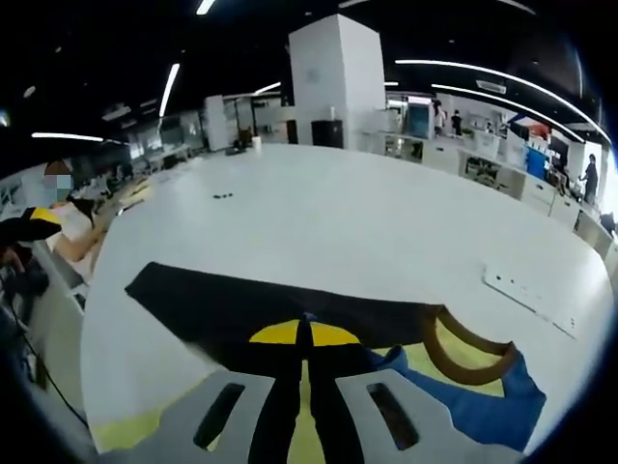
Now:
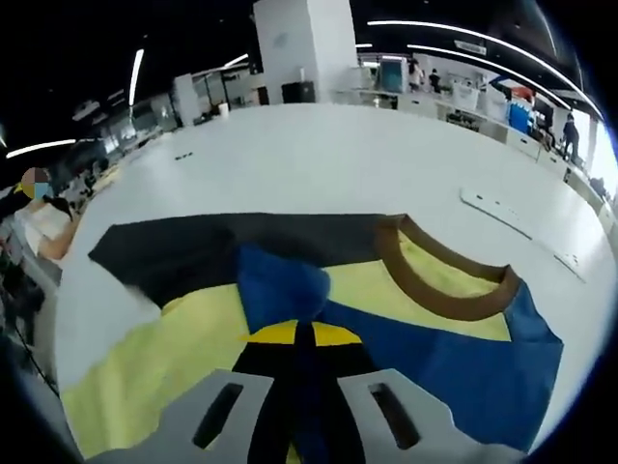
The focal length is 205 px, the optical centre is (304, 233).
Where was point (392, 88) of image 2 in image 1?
[418, 133]
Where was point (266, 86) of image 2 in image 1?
[296, 120]
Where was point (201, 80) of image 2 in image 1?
[231, 103]
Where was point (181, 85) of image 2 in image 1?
[211, 105]
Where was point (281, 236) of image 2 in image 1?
[342, 317]
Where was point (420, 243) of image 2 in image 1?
[450, 327]
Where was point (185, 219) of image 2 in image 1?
[240, 280]
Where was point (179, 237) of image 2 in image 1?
[237, 300]
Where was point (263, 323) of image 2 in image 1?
hidden
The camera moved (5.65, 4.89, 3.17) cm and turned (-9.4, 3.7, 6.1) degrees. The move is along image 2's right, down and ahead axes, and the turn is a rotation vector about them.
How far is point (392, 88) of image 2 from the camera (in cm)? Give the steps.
Match in image 1: (418, 133)
Lens distortion: too large to triangulate
Depth ≈ 155.8 cm
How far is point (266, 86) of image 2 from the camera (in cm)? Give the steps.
Match in image 1: (296, 120)
Lens distortion: too large to triangulate
Depth ≈ 256.5 cm
